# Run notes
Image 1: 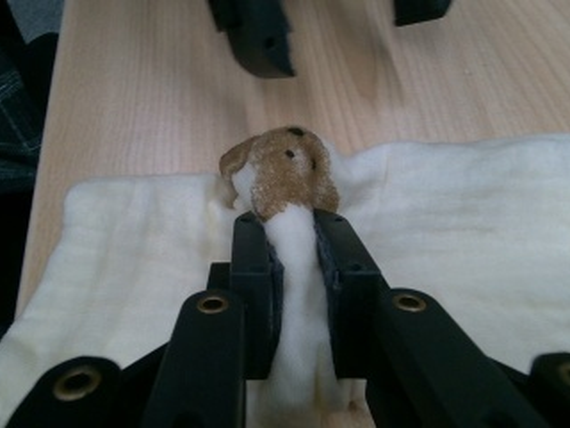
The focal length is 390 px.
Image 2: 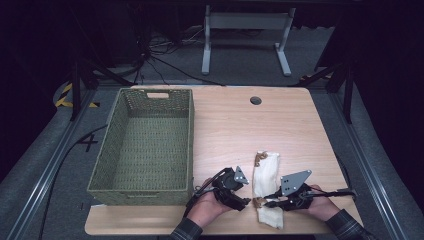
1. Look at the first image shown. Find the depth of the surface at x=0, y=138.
19.6 centimetres
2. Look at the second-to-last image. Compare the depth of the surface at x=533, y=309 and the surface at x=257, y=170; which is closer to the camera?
the surface at x=257, y=170
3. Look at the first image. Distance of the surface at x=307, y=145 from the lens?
8.8 centimetres
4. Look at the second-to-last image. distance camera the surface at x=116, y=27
15.7 centimetres
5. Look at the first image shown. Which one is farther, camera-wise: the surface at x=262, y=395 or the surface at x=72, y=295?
the surface at x=72, y=295
